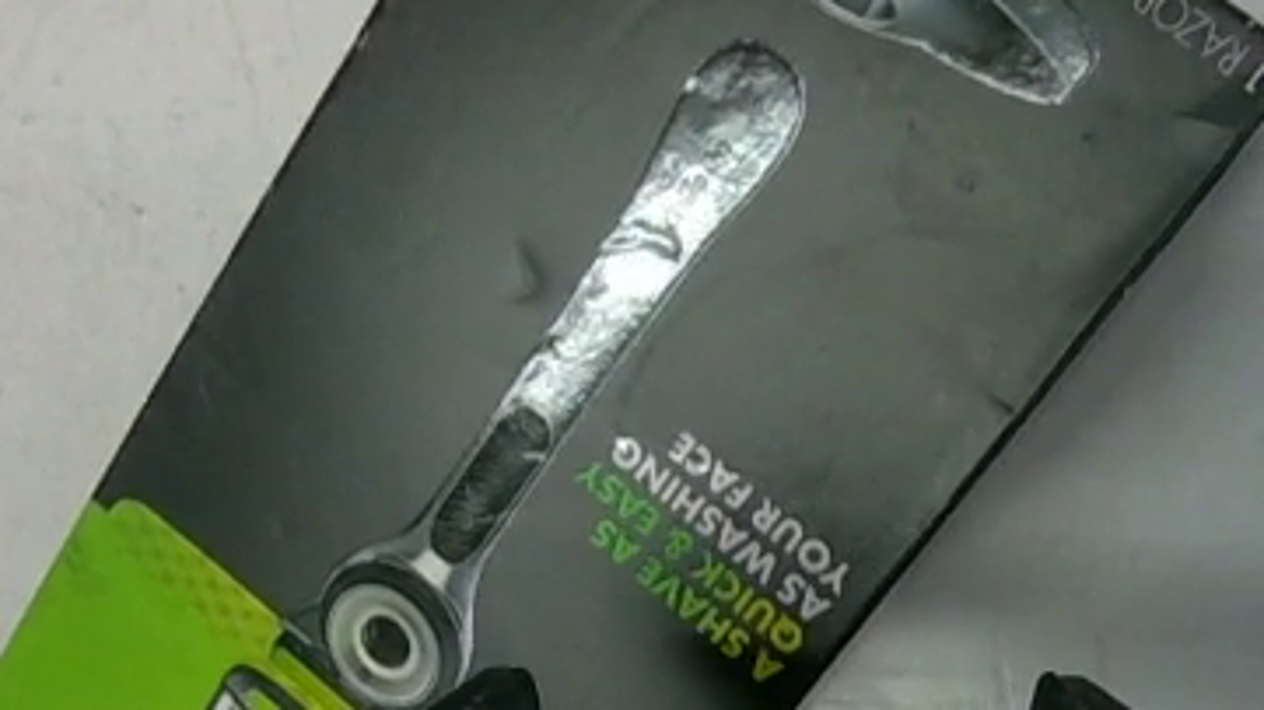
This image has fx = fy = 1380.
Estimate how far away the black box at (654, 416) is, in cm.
18.0
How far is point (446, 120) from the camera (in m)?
0.175
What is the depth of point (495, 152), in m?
0.173
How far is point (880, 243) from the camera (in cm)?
16.3
